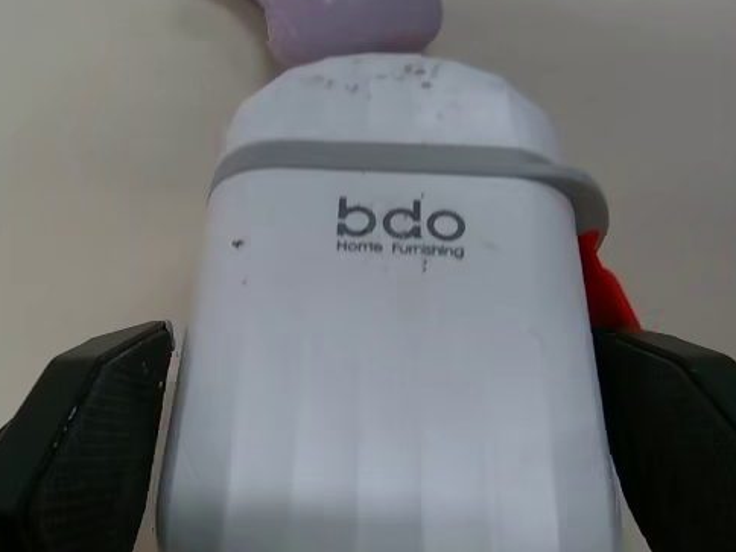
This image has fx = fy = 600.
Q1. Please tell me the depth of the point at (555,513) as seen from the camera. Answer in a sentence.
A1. From where the picture was taken, the point at (555,513) is about 7.3 centimeters away.

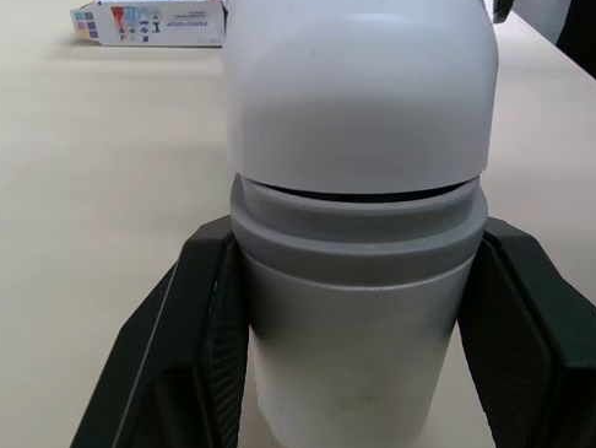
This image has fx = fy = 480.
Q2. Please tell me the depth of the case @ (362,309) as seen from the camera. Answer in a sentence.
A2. From where the picture was taken, the case @ (362,309) is about 7.1 centimeters away.

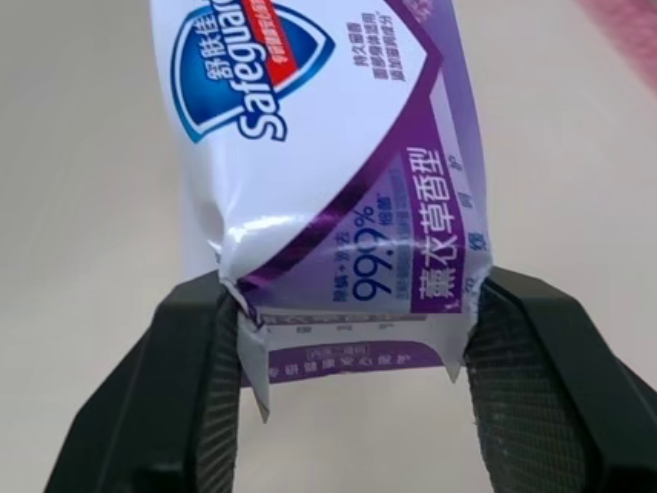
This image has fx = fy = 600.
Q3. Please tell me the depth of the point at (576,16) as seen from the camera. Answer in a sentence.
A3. From where the picture was taken, the point at (576,16) is about 31.4 centimeters away.

